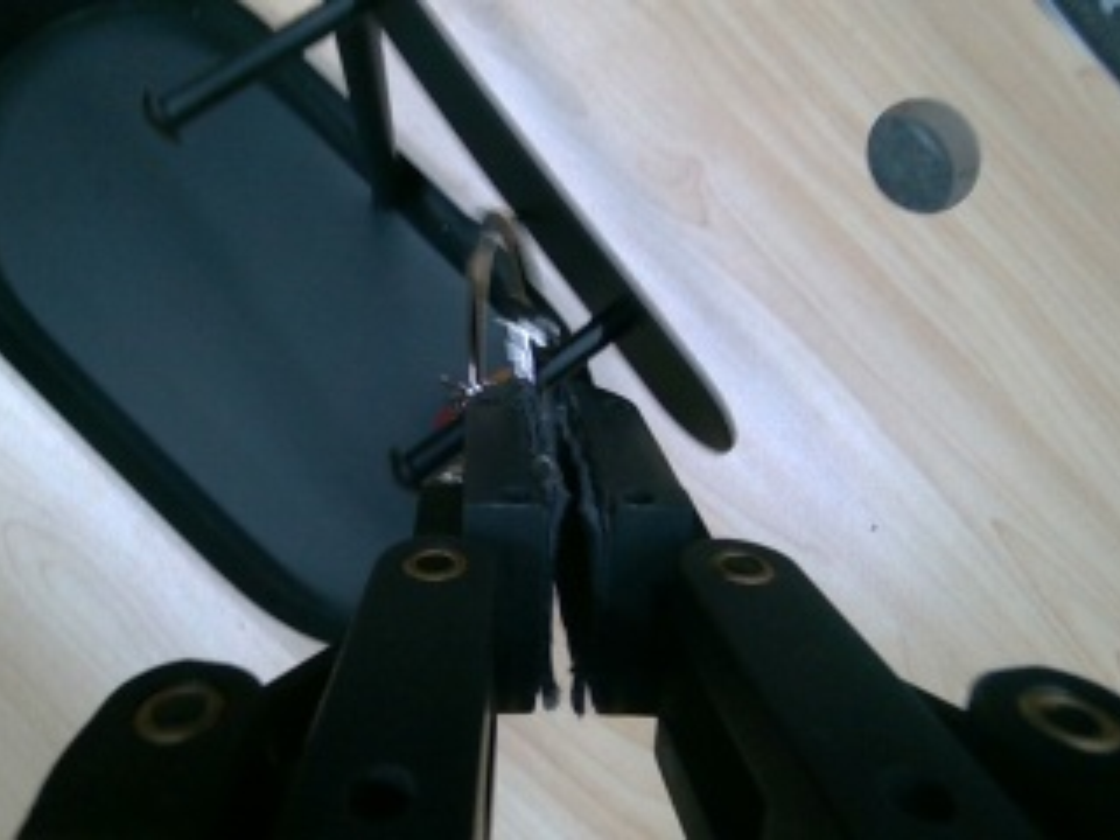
[request] What's the minimum gripper opening that fits around the round grey plug at [918, 148]?
[reply] 0.049m
[request] Need depth of the round grey plug at [918, 148] from the camera.
[reply] 0.322m
